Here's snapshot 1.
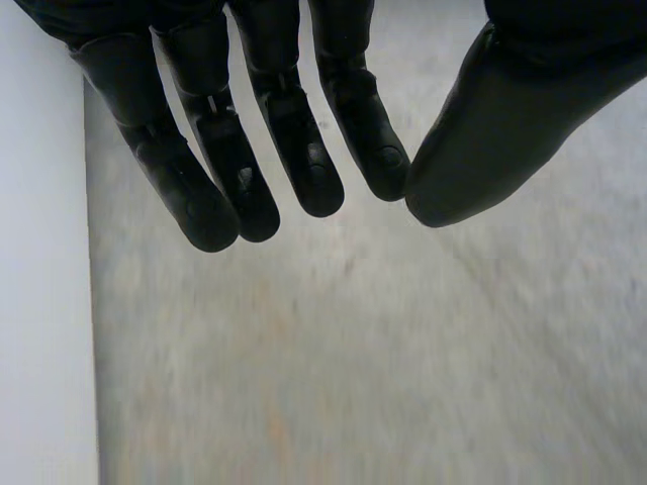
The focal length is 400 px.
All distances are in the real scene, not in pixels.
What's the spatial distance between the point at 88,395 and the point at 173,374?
107 mm
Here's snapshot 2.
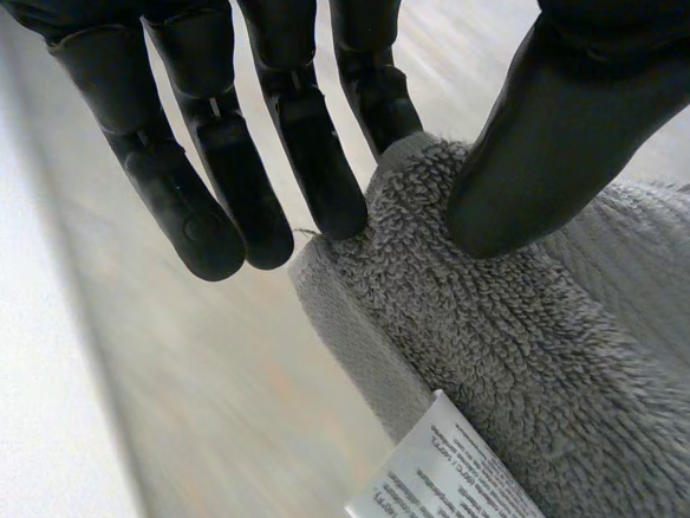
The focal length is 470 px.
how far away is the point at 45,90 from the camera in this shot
807 mm
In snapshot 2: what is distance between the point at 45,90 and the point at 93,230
304 mm
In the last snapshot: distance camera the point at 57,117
784 mm
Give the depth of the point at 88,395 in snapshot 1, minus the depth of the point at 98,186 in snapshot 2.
-231 mm
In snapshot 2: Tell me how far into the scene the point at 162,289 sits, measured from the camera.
663 mm
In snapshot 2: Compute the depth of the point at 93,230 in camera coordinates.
703 mm
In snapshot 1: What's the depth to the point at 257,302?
575 mm
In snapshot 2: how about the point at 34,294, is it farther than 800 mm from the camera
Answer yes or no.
No
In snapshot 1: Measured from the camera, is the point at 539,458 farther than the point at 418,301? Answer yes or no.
No
